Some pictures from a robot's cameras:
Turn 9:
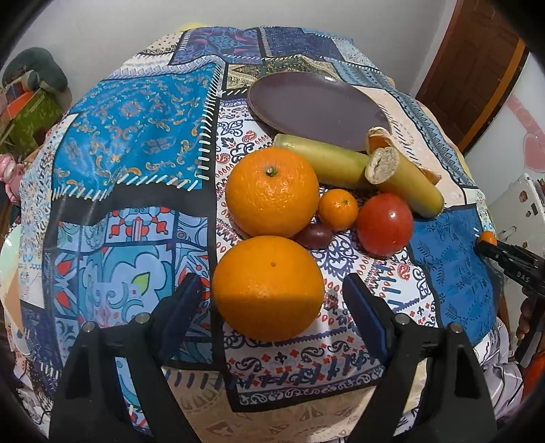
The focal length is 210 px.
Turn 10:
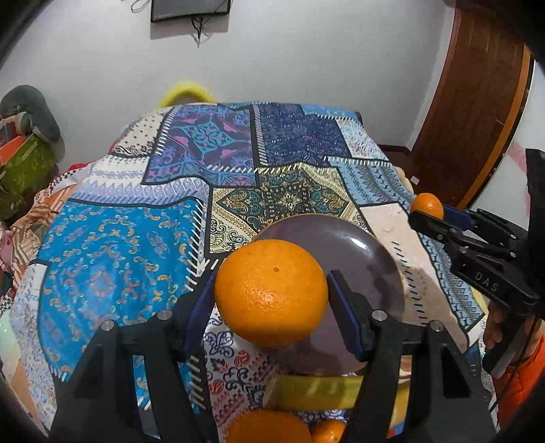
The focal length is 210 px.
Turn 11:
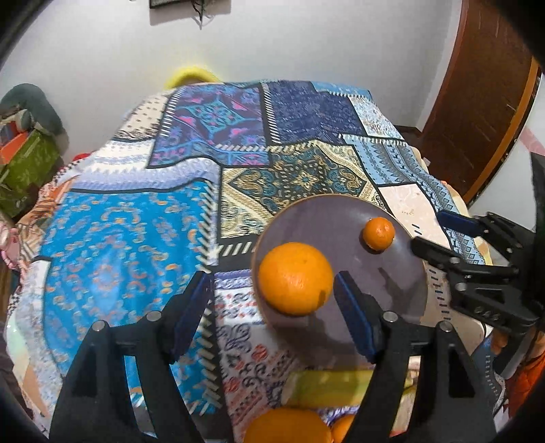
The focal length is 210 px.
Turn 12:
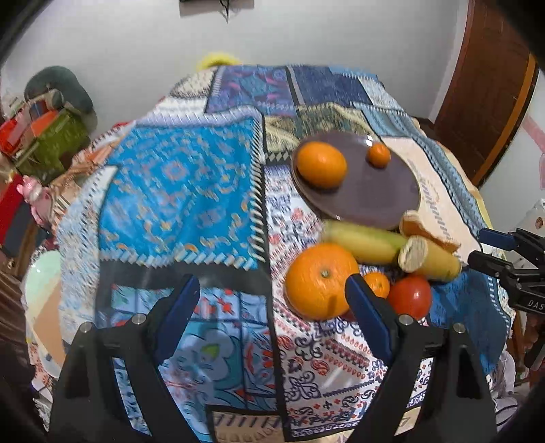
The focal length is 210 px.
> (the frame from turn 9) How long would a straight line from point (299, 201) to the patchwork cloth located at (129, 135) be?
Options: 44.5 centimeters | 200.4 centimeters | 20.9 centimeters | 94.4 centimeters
20.9 centimeters
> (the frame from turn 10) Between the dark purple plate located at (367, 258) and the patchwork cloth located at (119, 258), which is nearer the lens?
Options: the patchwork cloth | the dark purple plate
the patchwork cloth
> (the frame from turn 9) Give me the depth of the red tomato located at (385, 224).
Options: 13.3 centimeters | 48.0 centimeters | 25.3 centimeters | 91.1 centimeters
13.3 centimeters
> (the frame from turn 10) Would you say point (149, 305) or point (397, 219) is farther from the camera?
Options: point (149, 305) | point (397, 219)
point (397, 219)
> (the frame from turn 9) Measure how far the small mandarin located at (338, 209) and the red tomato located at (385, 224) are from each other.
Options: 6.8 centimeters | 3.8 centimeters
3.8 centimeters
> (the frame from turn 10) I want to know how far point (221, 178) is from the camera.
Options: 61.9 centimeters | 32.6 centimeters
32.6 centimeters
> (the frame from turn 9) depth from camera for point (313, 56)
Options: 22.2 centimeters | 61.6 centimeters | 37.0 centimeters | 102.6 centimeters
37.0 centimeters
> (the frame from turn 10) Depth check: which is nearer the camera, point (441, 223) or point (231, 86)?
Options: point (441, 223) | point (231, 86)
point (441, 223)
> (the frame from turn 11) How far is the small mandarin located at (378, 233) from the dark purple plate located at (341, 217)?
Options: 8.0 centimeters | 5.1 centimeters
5.1 centimeters
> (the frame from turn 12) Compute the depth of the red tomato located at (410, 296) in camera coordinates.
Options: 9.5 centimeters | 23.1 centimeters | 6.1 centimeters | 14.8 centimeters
14.8 centimeters
